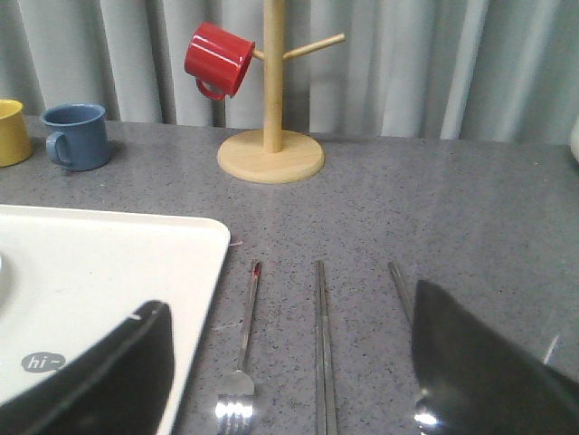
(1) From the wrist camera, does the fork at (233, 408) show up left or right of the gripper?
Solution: Left
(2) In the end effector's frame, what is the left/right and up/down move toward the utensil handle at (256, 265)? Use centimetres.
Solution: 3.4 cm left; 13.2 cm down
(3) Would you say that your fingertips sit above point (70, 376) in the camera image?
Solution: Yes
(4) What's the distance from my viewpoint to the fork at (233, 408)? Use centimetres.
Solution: 30.6 cm
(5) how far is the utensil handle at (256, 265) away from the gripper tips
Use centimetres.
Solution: 31.5 cm
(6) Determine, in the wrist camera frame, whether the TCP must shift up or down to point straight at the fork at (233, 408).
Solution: Down
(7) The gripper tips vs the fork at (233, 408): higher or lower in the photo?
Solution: Higher
